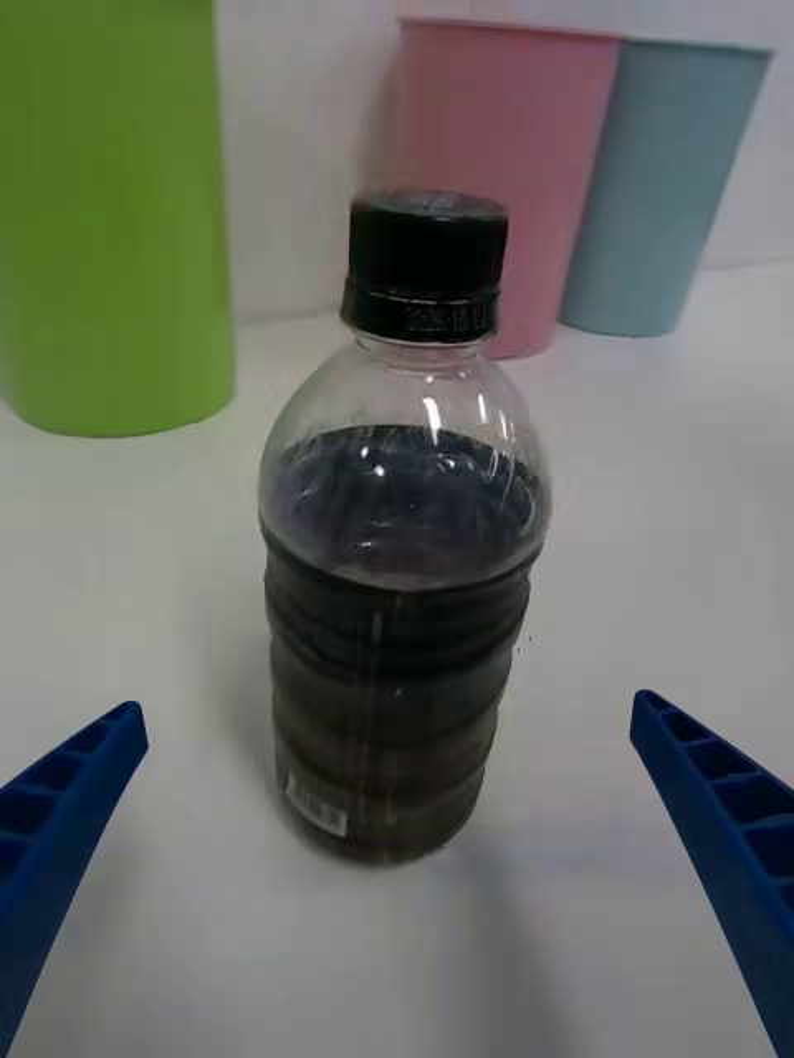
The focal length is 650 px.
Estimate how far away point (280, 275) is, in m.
0.557
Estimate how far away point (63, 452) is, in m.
0.379
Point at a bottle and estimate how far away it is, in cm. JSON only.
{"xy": [402, 546], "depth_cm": 12.8}
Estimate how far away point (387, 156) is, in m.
0.543
